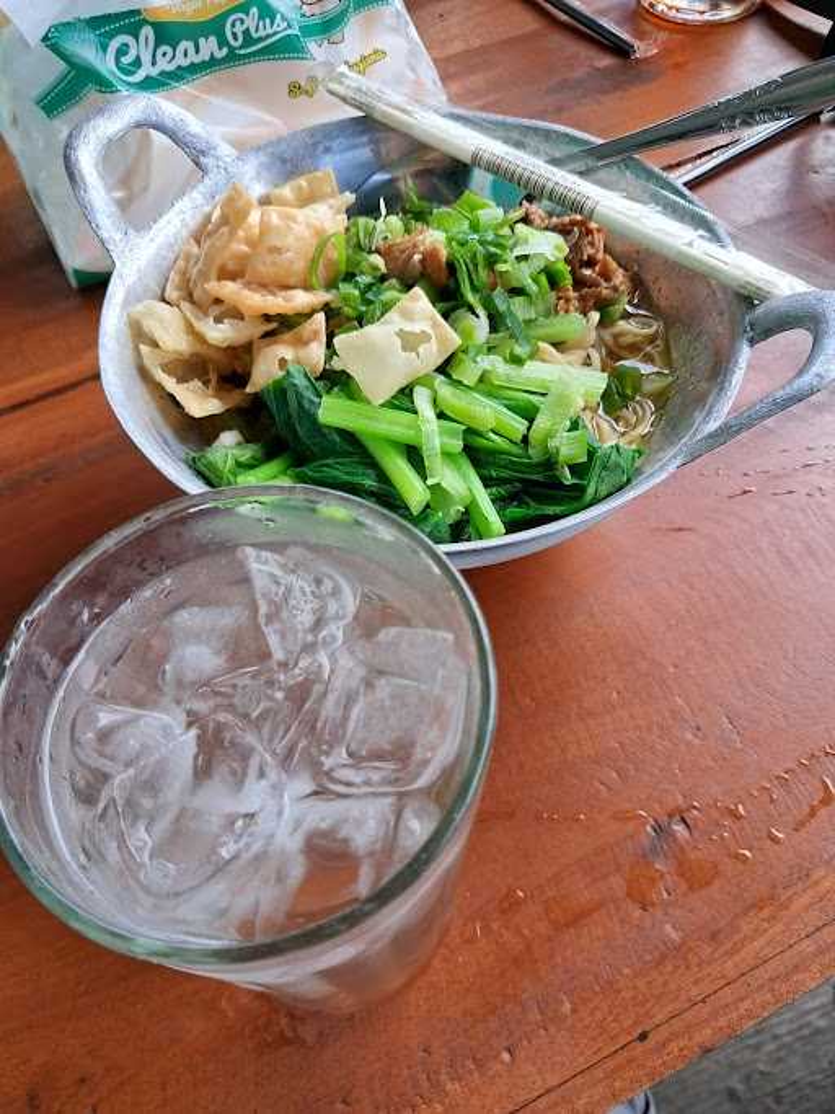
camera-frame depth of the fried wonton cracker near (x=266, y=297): 20 inches
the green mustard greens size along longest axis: 6 inches
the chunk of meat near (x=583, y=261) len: 2 inches
